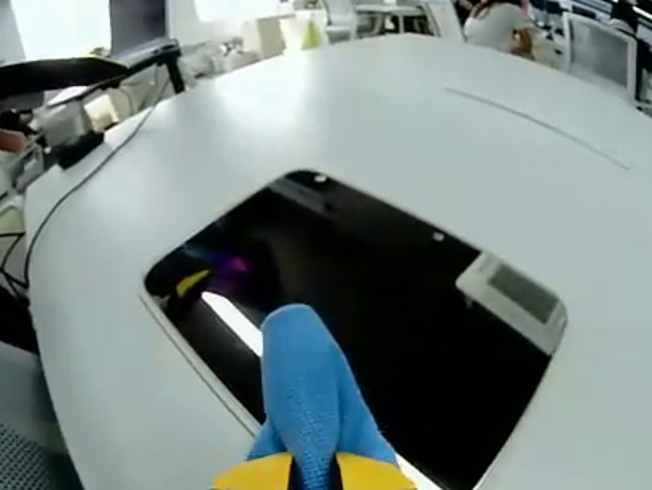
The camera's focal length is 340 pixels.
**how far is it the surface at (104, 465) to the surface at (200, 323)
Give it in millimeters. A rough figure will do.**
96

**Depth check: is the surface at (184, 289) in front of the surface at (463, 147) from the camera's point of view?**
yes

**From the camera, how far is the surface at (200, 323) (millimeters)? A rough figure will do.**
173

**Which is closer to where the photo was taken from, the surface at (176, 371) or the surface at (392, 120)?**
surface at (176, 371)

**distance camera the surface at (91, 395)
Give it in millimeters. A rough figure will do.**
145

**Q: distance between the surface at (176, 371) and the surface at (91, 395) (millimeters)? A rough figure will do.**
59

